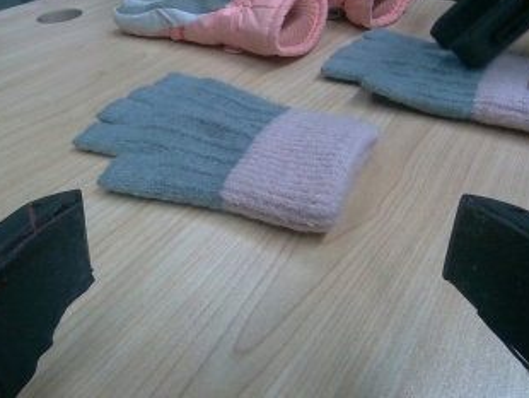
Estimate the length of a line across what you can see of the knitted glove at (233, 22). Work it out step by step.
Actual span ≈ 18.6 cm
Edges: (116, 22), (323, 22)
Span in pixels = 323 - 116 = 207 px
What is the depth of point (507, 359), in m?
0.120
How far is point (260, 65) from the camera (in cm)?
29.1
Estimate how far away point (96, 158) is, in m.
0.212
